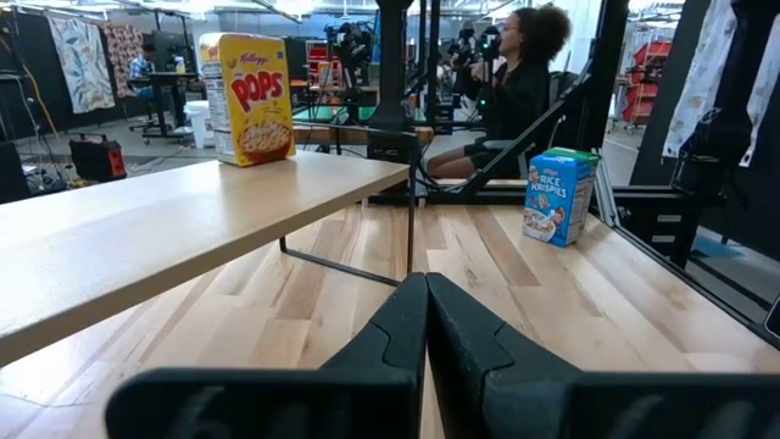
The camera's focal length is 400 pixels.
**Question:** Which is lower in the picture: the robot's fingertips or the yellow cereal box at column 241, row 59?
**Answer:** The robot's fingertips.

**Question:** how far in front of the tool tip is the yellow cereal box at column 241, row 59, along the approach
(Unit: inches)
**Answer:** 11.9 inches.

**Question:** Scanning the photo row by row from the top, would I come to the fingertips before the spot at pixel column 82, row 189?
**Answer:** No.

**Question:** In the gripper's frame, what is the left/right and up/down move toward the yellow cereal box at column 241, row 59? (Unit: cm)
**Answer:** 15.3 centimetres to the left; 7.4 centimetres up.

